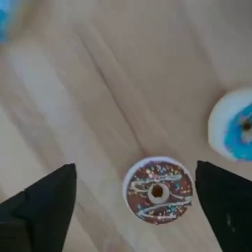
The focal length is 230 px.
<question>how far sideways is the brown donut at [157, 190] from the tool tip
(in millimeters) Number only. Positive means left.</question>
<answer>-21</answer>
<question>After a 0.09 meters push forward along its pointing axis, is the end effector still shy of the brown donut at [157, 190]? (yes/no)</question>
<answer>No</answer>
